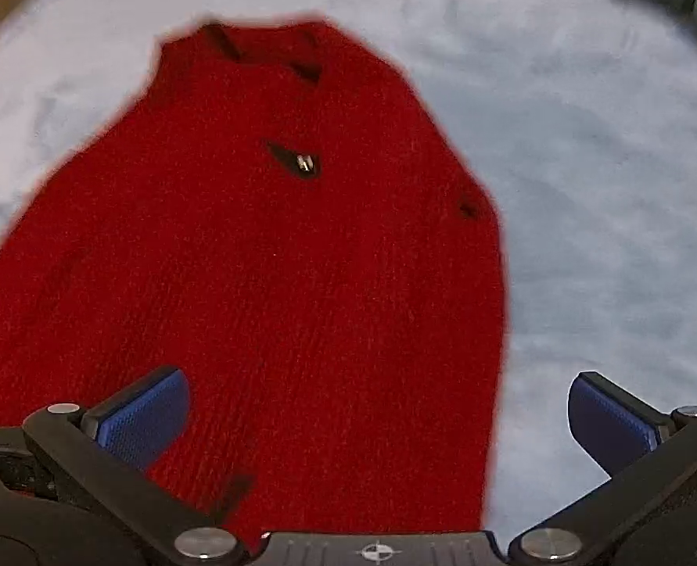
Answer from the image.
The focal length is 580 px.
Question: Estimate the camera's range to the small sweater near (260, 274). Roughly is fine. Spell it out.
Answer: thirty-six centimetres

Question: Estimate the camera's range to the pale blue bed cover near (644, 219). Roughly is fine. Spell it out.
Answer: thirty-nine centimetres

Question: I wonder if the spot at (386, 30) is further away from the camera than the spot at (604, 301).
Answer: yes

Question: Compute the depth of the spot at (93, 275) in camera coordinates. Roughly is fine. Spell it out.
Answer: thirty-six centimetres

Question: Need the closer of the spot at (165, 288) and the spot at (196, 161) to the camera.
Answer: the spot at (165, 288)

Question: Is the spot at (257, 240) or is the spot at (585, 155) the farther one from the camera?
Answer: the spot at (585, 155)

